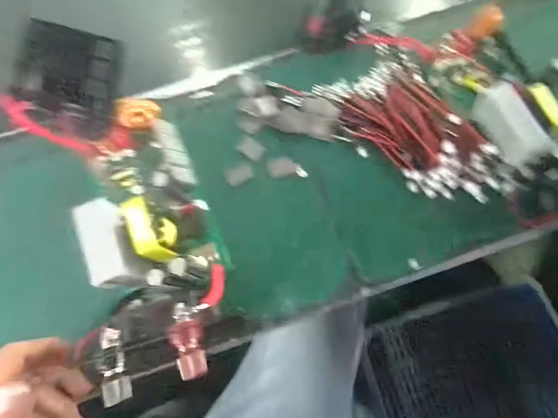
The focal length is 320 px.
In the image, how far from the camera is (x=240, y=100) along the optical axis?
1.164ft

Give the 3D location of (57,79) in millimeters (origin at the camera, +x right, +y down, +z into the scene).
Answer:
(-197, -116, 315)

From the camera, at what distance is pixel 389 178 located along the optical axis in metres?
0.314

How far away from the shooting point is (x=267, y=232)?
31.8 centimetres

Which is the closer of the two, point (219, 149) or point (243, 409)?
point (219, 149)

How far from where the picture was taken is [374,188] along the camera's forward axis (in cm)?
31.5

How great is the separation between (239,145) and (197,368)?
210mm

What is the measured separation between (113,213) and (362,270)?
0.219 m

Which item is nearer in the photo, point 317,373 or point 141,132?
point 141,132

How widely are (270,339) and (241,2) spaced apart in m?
0.933

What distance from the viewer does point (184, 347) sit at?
0.698 ft

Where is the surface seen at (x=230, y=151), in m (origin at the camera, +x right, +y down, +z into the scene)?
(-0.048, -0.059, 0.338)

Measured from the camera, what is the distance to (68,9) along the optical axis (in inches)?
31.98

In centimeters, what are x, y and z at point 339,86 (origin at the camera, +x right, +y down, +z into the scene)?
(6.6, -13.3, 34.5)

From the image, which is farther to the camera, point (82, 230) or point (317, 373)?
point (317, 373)

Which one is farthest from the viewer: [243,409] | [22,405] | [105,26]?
[105,26]

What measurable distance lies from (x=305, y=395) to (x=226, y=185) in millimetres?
319

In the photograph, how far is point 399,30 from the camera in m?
0.380

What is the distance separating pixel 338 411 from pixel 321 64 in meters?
0.461

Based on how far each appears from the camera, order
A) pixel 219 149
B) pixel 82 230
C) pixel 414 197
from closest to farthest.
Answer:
pixel 82 230 → pixel 414 197 → pixel 219 149

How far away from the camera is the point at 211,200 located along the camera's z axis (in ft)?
1.066

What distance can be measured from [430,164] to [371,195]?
0.063m

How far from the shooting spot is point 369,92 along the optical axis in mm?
332
